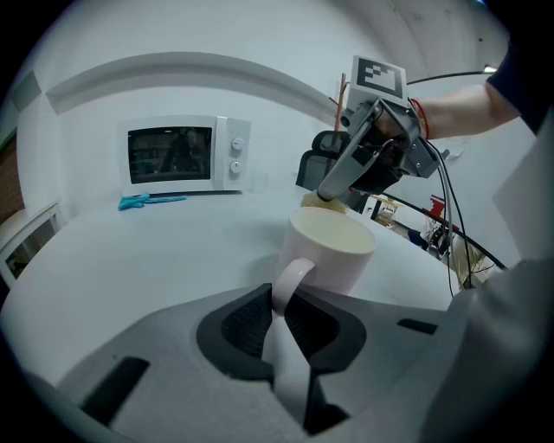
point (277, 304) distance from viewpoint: 89 millimetres
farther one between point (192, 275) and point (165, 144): point (165, 144)
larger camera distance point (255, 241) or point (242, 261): point (255, 241)
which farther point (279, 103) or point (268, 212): point (279, 103)
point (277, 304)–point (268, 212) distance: 280 millimetres
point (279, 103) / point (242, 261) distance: 1030 millimetres
